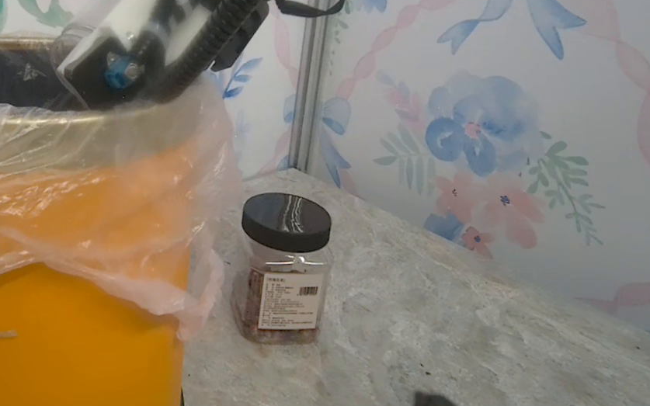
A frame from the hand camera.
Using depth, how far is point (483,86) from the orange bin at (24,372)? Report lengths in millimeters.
699

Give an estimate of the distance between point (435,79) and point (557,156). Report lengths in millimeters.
179

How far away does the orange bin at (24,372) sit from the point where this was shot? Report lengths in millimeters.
266

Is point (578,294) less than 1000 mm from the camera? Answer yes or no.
Yes

